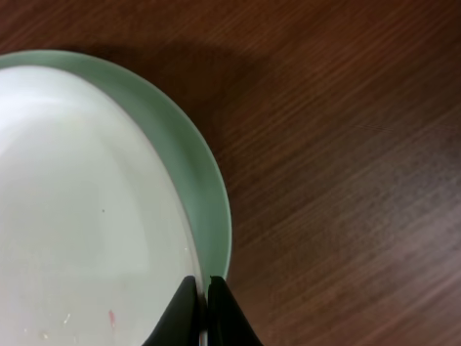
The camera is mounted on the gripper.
Operator: Suppose the white plate located at 41,215 gets bumped leftward in the photo. Does that move it toward the centre?
Robot: No
Operator: Should the operator aim the camera further left or right to frame the white plate located at 41,215 in the middle?
Robot: Left
